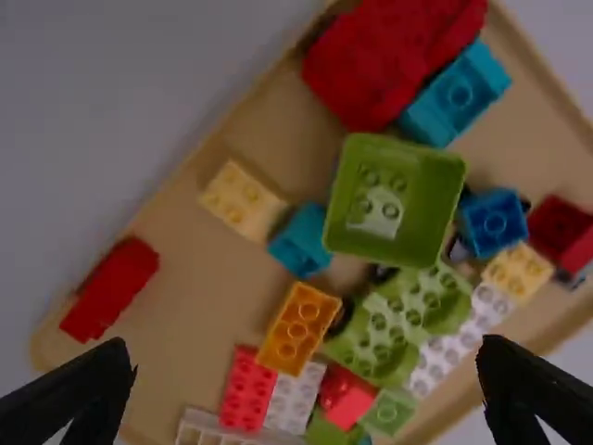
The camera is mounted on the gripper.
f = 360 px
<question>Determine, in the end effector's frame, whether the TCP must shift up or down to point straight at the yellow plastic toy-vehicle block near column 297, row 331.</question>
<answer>down</answer>
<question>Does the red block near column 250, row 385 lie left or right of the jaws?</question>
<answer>left</answer>
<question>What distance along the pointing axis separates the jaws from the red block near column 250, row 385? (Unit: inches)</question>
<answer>4.4 inches</answer>
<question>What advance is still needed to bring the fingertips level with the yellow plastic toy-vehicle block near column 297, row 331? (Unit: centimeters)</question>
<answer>11.1 centimeters</answer>
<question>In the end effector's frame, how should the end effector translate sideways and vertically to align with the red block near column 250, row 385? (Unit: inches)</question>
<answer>left: 1.5 inches / down: 5.6 inches</answer>
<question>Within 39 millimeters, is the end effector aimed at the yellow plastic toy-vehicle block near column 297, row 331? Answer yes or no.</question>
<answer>no</answer>
